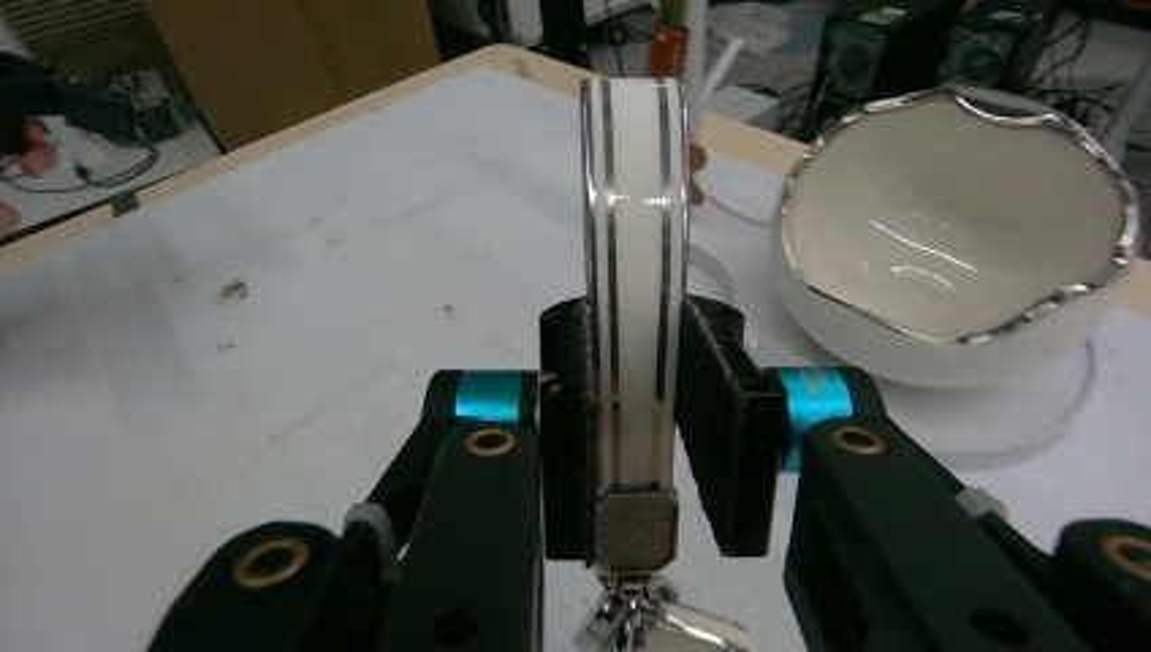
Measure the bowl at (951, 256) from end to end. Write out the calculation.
Physical span ≈ 12.9 cm
Endpoints: (958, 85), (958, 387)
Span in the image = 387 - 85 = 302 px
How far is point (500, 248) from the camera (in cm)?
39.8
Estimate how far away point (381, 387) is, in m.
0.320
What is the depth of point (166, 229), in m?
0.461
